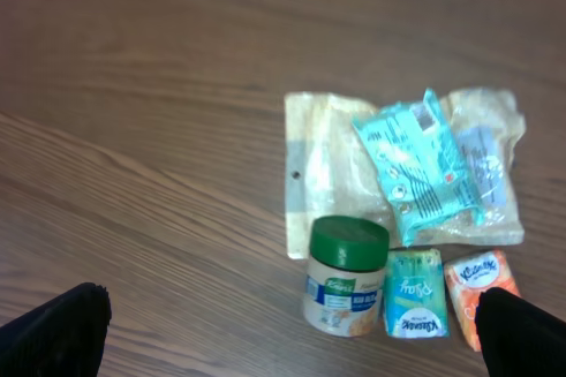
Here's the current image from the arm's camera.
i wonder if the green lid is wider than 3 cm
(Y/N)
Y
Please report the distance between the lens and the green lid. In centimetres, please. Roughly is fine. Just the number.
29
